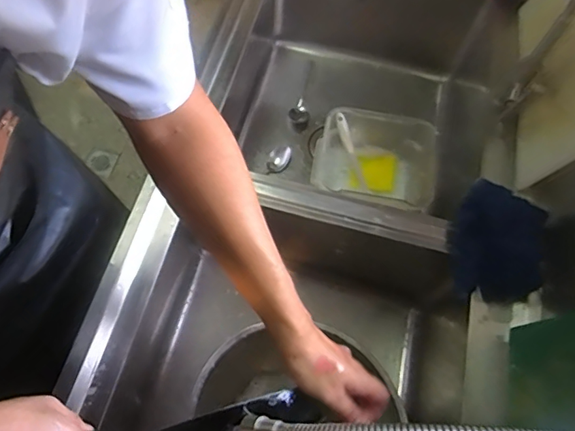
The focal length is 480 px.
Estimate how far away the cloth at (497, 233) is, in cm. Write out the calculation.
Opposite edges: (485, 178), (486, 301)
Actual size ≈ 16.6 cm
Apparent size = √((486 - 485)² + (301 - 178)²) = 123 px
Distance from the camera = focal length × actual size / apparent size = 480 × 16.6 / 123 = 64.8 cm
